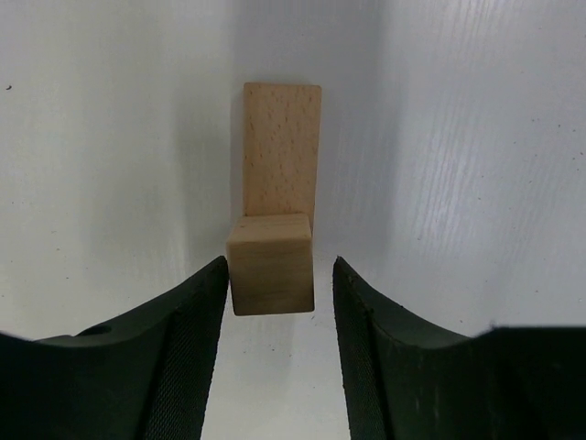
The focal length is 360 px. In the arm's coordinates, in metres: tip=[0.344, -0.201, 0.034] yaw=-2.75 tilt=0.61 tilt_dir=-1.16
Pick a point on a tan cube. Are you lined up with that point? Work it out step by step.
Tan cube: at (267, 247)
Spot straight below the gripper: (278, 263)
Error right in the picture ≈ -0.002 m
Error up in the picture ≈ 0.016 m
Picture right, in the arm's axes = (cos(yaw), sin(yaw)) = (cos(-2.75), sin(-2.75)) = (-0.924, -0.382)
Picture up, in the arm's axes = (-sin(yaw), cos(yaw)) = (0.382, -0.924)
Move = error right × picture right + error up × picture up = -0.002 × (-0.924, -0.382) + 0.016 × (0.382, -0.924) = (0.008, -0.014) m
New position = tip + move = (0.344, -0.201) + (0.008, -0.014) = (0.352, -0.215) m
Distance to move = √(0.008² + (-0.014)²) = 0.016 m
Lined up (within 0.02 m)? 0.016 < 0.02, so yes
